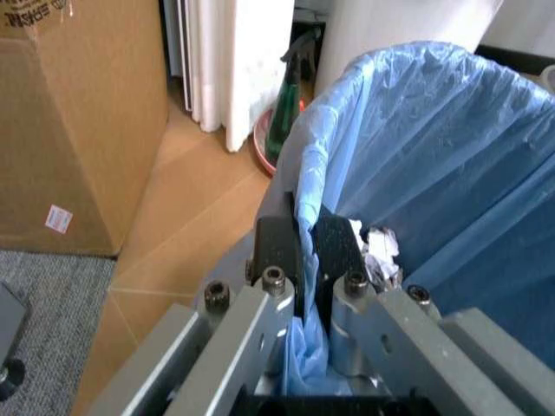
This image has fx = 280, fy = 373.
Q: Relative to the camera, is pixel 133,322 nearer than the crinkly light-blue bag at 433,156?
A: nope
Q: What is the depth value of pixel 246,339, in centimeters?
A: 6.9 cm
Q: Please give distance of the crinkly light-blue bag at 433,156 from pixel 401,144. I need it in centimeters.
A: 2.7 cm
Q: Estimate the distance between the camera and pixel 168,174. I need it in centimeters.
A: 60.3 cm
